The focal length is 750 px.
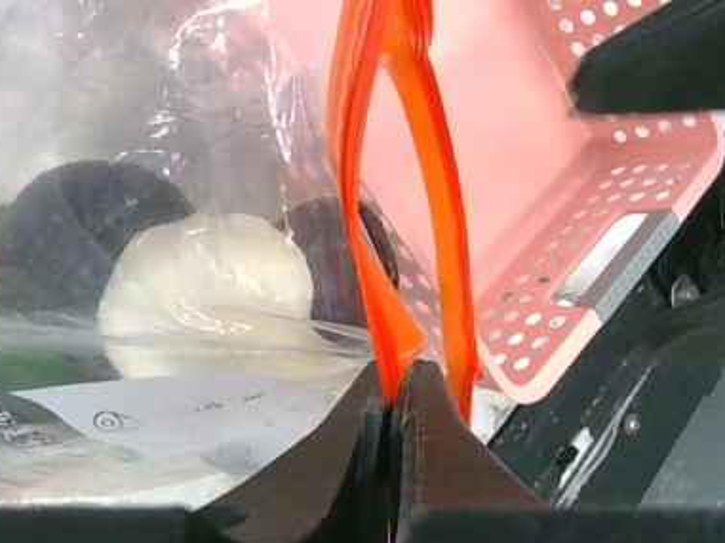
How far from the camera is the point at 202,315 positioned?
32.7cm

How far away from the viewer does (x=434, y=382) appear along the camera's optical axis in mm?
127

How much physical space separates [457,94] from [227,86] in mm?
128

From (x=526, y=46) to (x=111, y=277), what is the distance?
262 millimetres

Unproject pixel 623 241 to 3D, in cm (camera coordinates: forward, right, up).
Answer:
(39.7, 14.3, 1.7)

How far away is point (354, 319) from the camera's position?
35.9 cm

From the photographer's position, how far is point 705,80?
0.15 meters

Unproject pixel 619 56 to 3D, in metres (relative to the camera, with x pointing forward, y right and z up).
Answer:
(0.140, 0.049, 0.041)

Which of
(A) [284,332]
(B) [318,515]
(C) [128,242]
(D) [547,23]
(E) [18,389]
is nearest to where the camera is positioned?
(B) [318,515]

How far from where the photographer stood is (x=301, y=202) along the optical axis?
1.155 feet

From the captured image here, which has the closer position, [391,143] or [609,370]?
[391,143]

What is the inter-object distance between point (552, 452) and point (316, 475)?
14.87 inches

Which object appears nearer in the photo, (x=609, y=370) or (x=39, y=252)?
(x=39, y=252)

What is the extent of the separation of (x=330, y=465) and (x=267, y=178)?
0.870 ft

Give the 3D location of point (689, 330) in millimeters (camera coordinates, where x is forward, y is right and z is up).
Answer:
(118, 54, -10)

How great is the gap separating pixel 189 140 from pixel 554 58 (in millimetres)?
225

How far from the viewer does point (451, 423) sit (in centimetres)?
10.5

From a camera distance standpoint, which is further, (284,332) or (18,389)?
(284,332)

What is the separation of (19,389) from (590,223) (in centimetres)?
28.6

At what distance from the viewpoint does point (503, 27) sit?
417mm

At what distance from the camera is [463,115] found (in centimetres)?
40.1

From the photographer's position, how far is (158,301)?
317 millimetres

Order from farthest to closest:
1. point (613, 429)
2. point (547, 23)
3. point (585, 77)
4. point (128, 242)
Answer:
point (613, 429) → point (547, 23) → point (128, 242) → point (585, 77)
